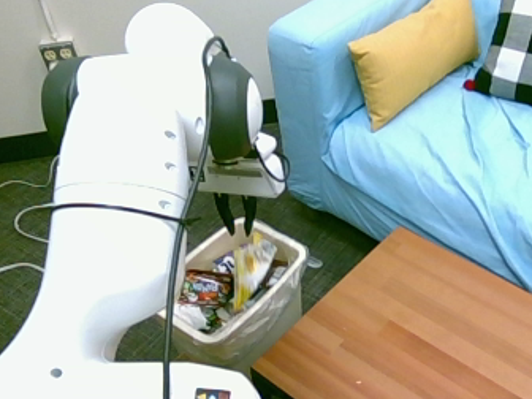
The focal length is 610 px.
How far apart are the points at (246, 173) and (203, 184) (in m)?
0.099
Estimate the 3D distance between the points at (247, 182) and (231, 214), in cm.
9.2
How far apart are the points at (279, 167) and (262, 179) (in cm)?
4.0
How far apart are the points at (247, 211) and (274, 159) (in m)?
0.125
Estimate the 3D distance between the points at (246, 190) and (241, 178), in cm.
2.6
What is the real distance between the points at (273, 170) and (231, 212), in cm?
14.8
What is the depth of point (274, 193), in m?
1.149
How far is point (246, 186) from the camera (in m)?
1.160
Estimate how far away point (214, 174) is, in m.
1.169
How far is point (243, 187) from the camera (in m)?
1.164
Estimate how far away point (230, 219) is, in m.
1.223
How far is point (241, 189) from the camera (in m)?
1.167
